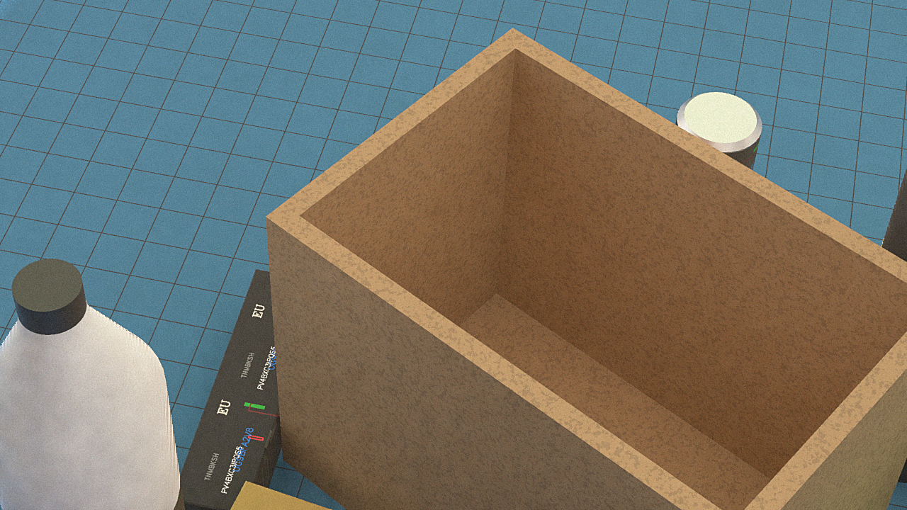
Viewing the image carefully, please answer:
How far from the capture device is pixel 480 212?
1087mm

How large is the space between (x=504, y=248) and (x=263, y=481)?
0.712ft

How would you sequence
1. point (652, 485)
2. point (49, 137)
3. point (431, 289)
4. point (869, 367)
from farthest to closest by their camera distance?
point (49, 137), point (431, 289), point (869, 367), point (652, 485)

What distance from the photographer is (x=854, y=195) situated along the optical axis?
1.246m

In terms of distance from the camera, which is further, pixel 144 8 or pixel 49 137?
pixel 144 8

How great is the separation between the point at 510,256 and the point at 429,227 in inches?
4.14

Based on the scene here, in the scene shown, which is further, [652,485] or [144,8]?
[144,8]

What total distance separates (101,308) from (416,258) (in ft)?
0.769

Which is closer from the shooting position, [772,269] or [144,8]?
[772,269]

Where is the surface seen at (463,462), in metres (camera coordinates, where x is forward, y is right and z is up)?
(0.925, 0.005, -0.108)

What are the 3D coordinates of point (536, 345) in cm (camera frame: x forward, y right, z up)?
(114.5, 5.3, -5.8)

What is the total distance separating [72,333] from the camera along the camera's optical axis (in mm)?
772

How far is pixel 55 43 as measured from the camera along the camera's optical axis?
132.3 cm

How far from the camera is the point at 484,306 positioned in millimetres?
1165

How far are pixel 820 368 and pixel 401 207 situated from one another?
0.251 m

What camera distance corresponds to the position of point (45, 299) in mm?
760

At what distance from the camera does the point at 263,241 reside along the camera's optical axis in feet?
3.937

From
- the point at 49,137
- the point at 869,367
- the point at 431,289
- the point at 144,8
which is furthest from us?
the point at 144,8

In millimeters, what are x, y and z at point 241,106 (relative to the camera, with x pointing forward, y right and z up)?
(1285, -154, 107)

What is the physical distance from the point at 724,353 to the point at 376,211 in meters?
0.225

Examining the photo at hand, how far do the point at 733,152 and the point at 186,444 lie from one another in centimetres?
38.0

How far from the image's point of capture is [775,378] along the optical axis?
3.350 ft

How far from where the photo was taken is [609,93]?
38.87 inches
